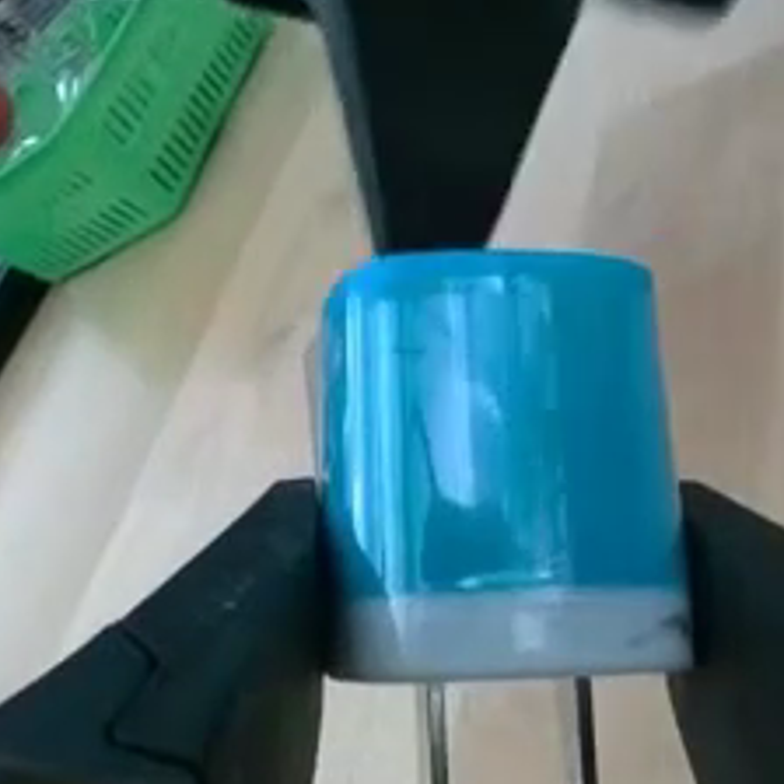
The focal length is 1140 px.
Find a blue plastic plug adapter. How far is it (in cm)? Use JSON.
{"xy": [498, 460], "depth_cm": 8.6}
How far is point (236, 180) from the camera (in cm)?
40.1
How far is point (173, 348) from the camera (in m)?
0.35
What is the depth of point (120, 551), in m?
0.29
